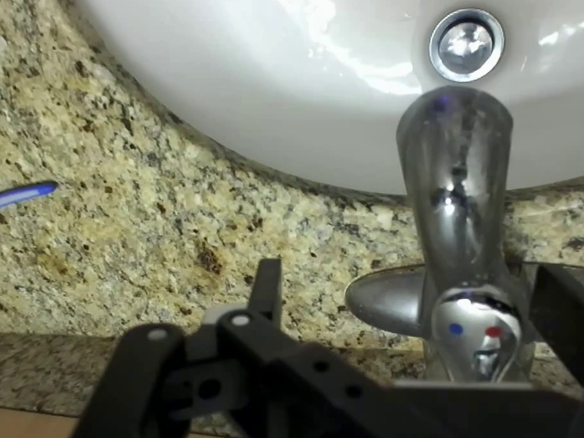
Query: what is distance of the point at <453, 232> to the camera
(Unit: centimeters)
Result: 17.6cm or so.
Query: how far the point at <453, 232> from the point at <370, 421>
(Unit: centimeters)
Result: ~11.6cm
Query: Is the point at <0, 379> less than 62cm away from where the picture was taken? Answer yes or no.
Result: yes
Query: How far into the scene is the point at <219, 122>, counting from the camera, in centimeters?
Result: I'd estimate 30.2cm.
